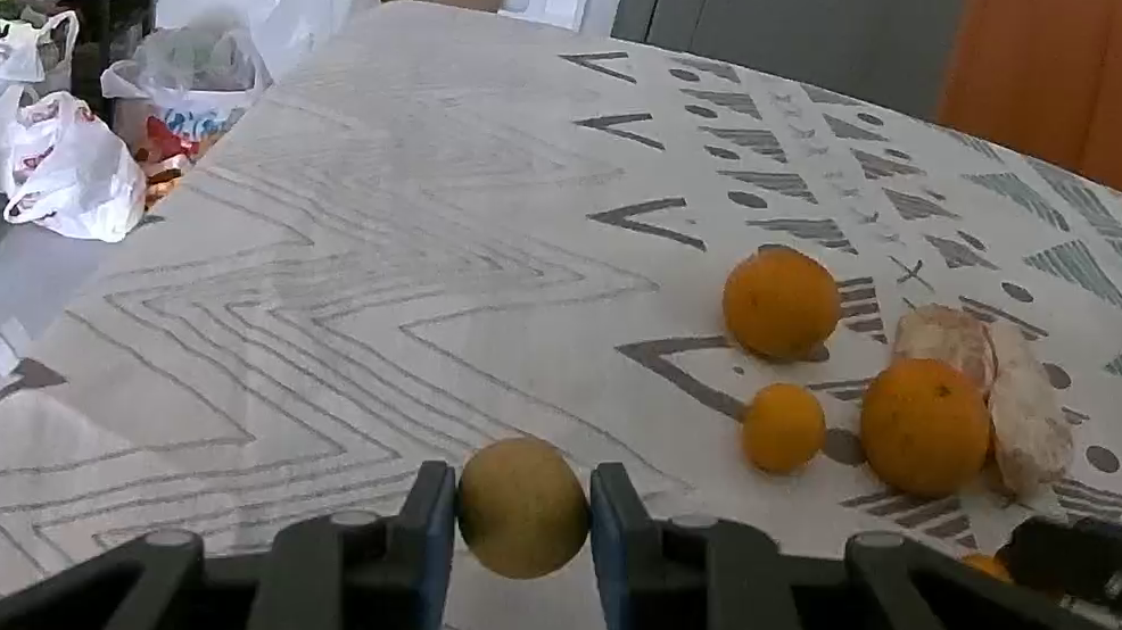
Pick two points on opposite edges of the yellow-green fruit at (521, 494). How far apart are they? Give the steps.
Real size ≈ 2.6 cm
Edges: (517, 436), (528, 580)
Apparent size = √((528 - 517)² + (580 - 436)²) = 144 px
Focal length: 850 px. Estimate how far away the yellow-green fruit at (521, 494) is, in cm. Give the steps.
Distance from the camera = focal length × real size / apparent size = 850 × 2.6 / 144 = 15.3 cm
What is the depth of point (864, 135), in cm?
46.6
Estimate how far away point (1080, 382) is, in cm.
30.3
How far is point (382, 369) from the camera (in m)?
0.229
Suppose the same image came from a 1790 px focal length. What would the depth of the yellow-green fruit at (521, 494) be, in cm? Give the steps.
Distance from the camera = focal length × real size / apparent size = 1790 × 2.6 / 144 = 32.3 cm
